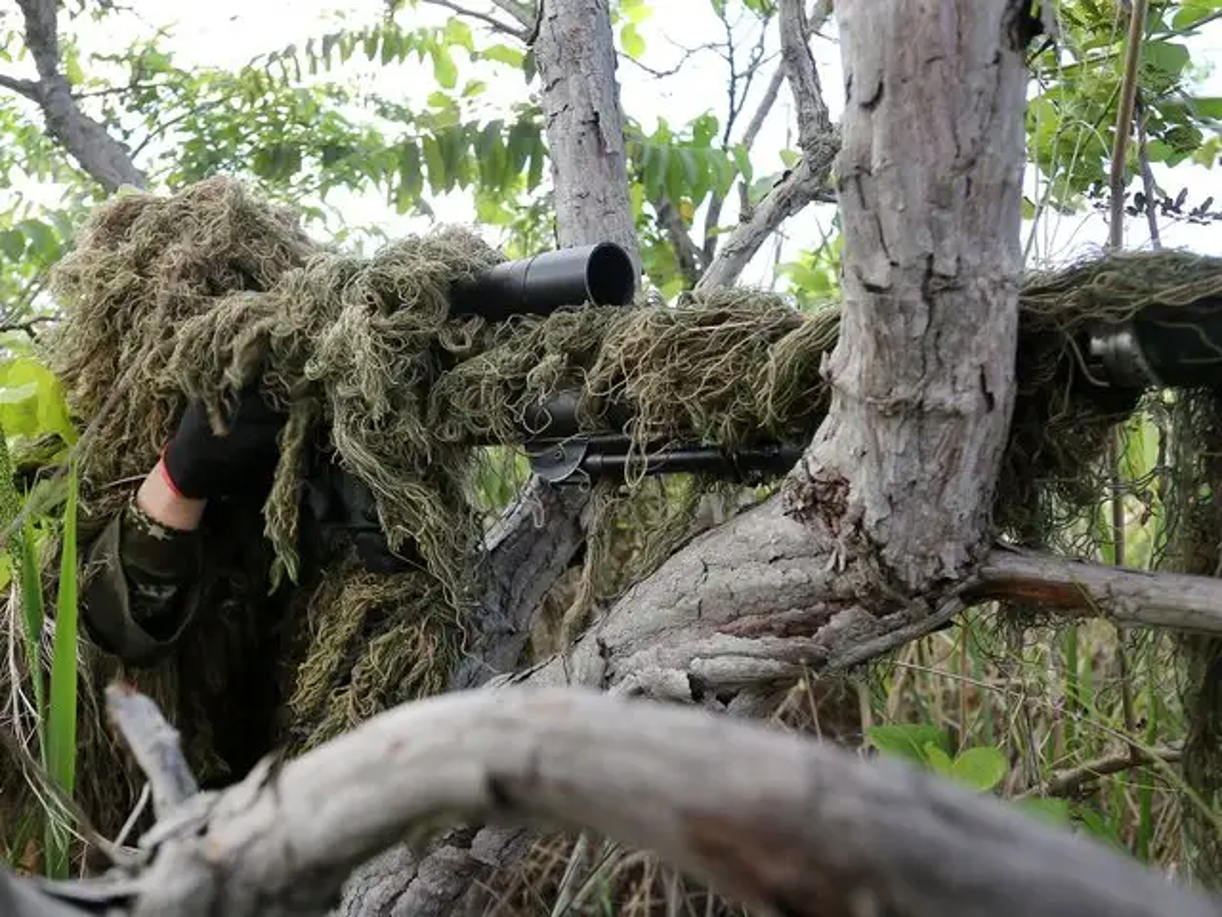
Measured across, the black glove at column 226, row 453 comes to 0.1 m.
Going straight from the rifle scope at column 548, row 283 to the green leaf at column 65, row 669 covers 0.5 m.
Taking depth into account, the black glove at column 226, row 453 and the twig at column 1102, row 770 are 0.9 m apart.
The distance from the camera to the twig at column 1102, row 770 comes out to 1.8 m.
